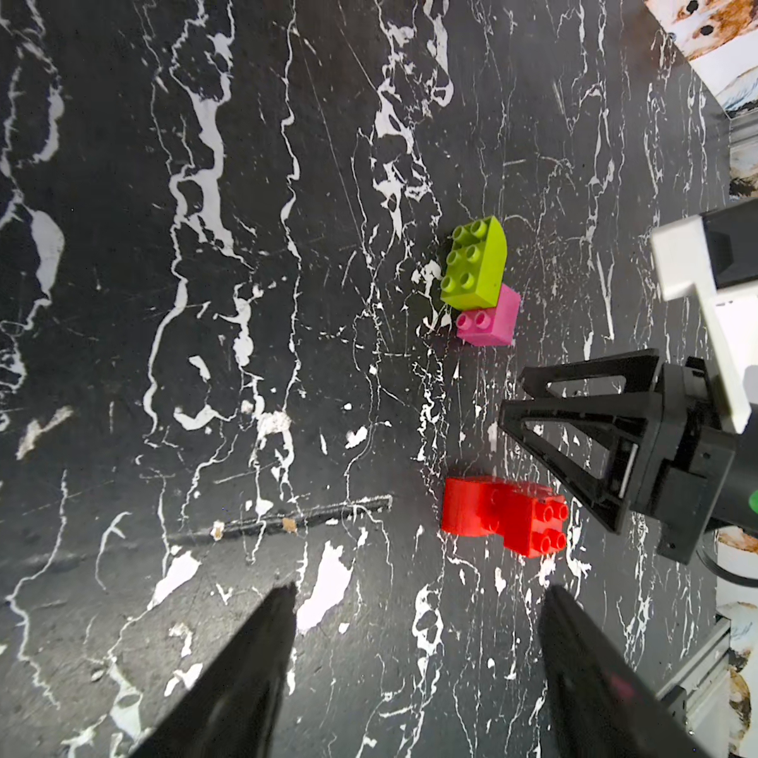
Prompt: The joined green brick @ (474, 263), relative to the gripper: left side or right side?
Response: Right.

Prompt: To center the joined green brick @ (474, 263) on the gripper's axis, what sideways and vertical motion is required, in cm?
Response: Right by 3.1 cm and up by 2.9 cm.

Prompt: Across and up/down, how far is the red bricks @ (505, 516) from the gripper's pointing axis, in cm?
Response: Right by 5.2 cm and down by 10.2 cm.

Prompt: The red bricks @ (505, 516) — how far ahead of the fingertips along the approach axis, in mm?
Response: 131 mm.

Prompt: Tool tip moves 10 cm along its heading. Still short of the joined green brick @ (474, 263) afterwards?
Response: Yes.

